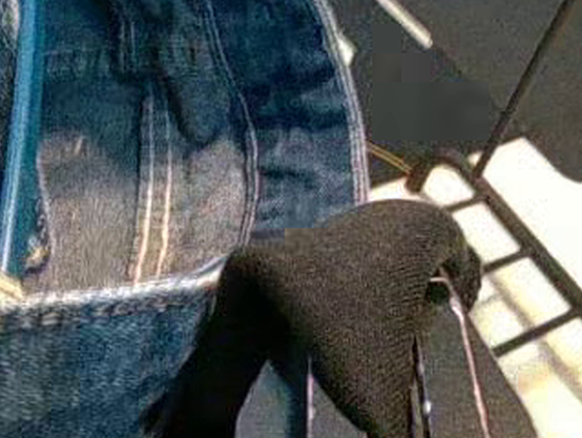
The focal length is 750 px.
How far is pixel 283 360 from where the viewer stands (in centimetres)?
8.0

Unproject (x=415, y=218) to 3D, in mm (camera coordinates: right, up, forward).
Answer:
(16, 0, 95)

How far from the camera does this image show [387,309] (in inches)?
3.21

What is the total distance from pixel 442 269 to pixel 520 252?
3.088 feet

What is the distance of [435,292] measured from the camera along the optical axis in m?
0.088

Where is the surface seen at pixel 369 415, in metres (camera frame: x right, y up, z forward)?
(0.008, -0.019, 0.074)

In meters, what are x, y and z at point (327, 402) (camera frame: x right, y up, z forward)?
(0.004, -0.018, 0.076)

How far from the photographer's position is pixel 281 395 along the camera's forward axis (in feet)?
0.251

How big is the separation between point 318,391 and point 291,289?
0.011m

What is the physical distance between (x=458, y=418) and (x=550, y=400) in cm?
99.9

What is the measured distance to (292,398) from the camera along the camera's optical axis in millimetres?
77

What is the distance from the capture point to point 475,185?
0.995 metres

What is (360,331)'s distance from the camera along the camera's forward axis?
0.259 ft

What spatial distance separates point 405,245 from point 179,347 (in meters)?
0.029

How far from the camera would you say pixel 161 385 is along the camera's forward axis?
8.4cm

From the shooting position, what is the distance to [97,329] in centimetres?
7.2
